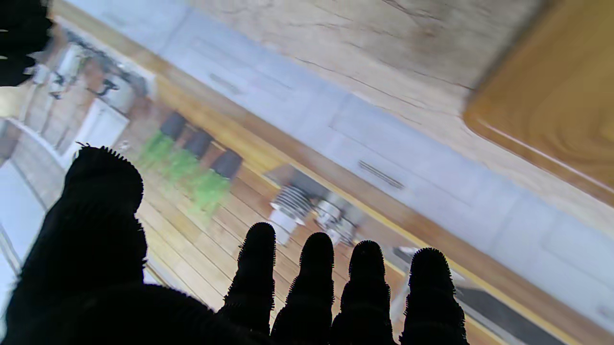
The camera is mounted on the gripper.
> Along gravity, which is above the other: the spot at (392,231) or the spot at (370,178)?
spot at (392,231)
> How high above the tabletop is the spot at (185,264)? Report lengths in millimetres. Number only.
393
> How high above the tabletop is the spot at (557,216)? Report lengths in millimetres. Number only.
0
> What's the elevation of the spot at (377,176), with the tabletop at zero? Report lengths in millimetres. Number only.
87
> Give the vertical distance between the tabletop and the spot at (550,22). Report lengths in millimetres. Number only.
0
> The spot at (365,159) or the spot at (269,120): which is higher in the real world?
spot at (269,120)
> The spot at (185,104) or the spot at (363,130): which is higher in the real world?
spot at (185,104)
